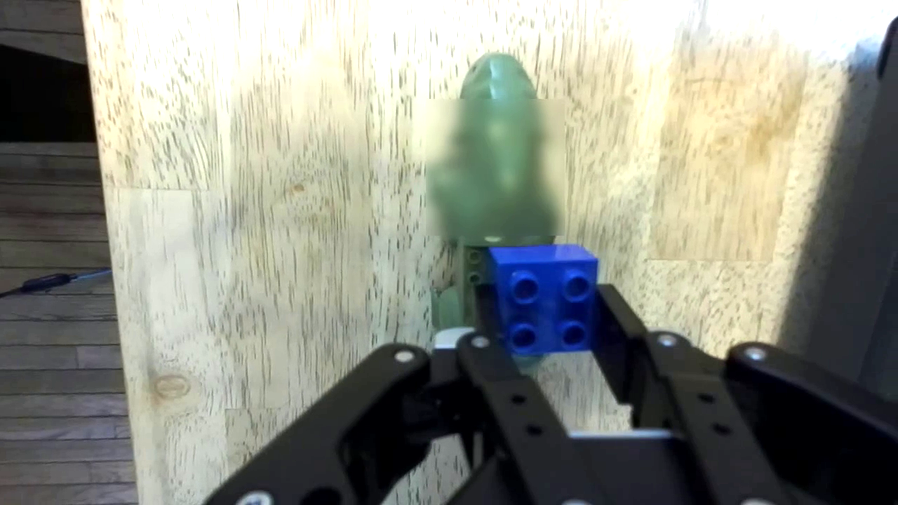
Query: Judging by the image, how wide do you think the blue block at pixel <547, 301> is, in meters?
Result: The physical width of the blue block at pixel <547, 301> comes out to 0.031 meters.
